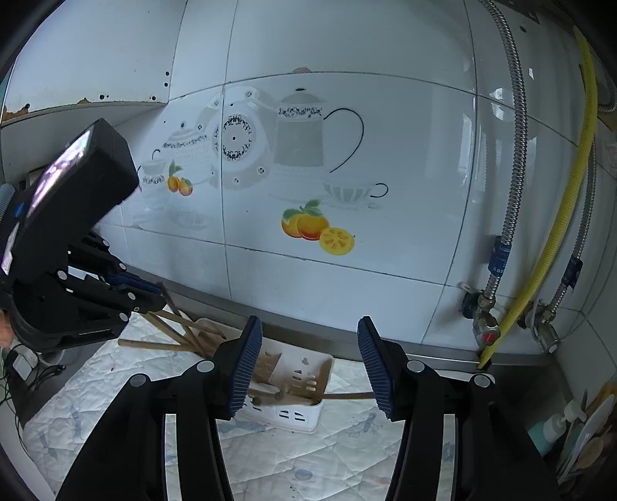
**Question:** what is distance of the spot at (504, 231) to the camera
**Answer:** Roughly 19.7cm from the viewpoint.

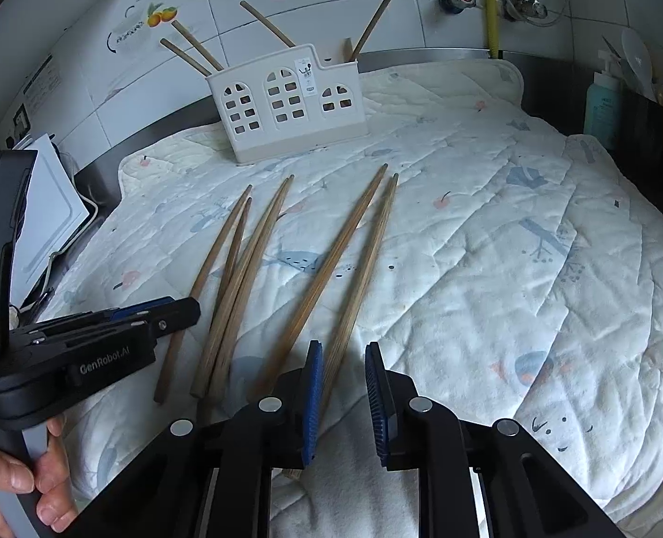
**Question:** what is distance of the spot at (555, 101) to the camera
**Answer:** Roughly 35.4cm from the viewpoint.

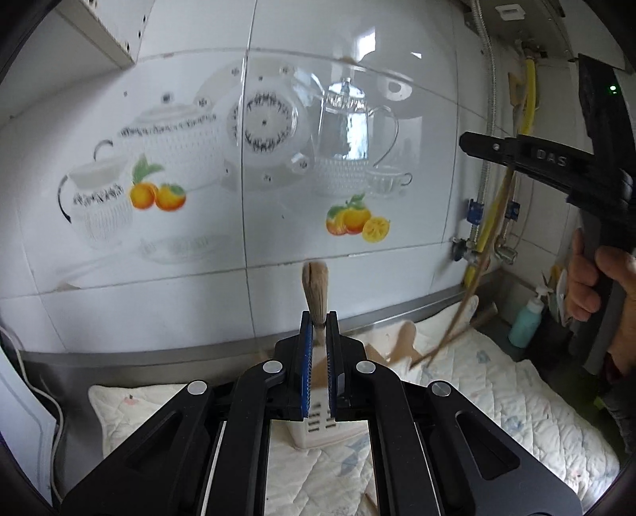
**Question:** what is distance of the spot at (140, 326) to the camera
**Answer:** Roughly 24.6cm from the viewpoint.

